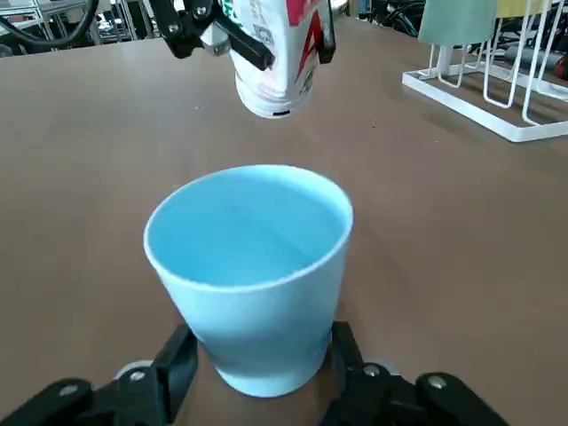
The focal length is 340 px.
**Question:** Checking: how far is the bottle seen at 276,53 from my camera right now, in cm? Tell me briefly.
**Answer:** The camera is separated from the bottle seen at 276,53 by 18.2 cm.

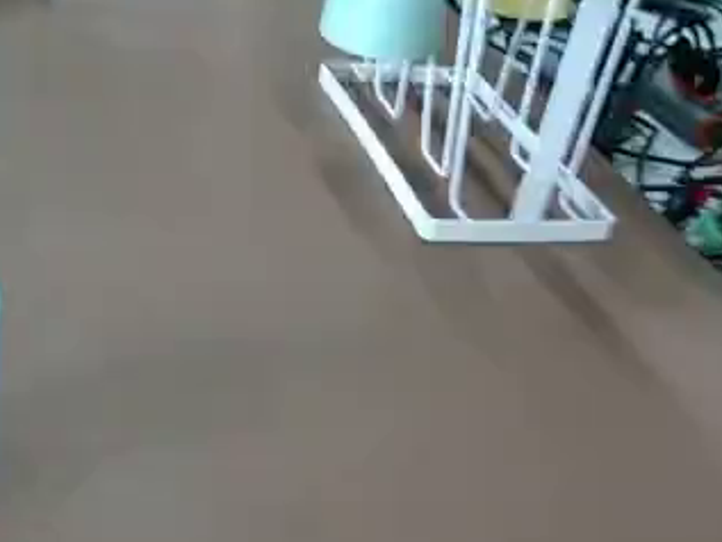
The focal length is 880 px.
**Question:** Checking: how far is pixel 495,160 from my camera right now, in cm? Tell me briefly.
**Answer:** The camera is separated from pixel 495,160 by 61.5 cm.

